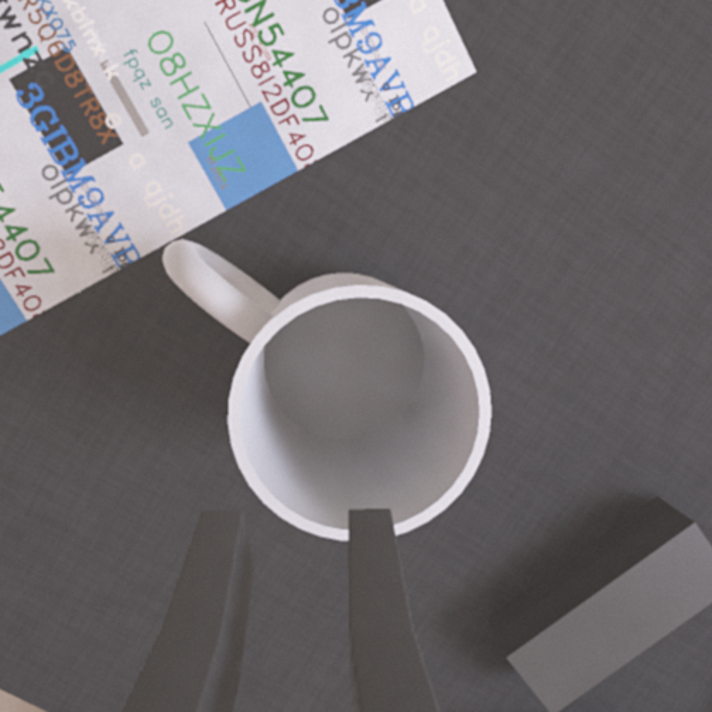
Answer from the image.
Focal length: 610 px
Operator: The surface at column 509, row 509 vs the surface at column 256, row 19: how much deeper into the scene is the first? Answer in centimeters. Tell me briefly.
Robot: by 4.0 cm
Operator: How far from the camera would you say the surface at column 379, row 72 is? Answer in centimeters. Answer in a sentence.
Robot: I'd say 22.4 cm.
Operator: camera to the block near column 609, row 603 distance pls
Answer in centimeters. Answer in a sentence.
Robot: I'd say 23.9 cm.
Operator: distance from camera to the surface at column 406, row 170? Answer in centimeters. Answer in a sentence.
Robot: It's about 23.1 cm away.
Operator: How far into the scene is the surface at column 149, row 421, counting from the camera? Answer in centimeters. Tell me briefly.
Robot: Depth: 24.0 cm.
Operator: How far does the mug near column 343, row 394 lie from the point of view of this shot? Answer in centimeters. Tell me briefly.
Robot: About 24.0 cm from the camera.
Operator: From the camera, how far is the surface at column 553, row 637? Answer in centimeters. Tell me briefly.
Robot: About 24.0 cm.
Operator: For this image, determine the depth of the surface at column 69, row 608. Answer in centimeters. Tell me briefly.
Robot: Approximately 25.1 cm.
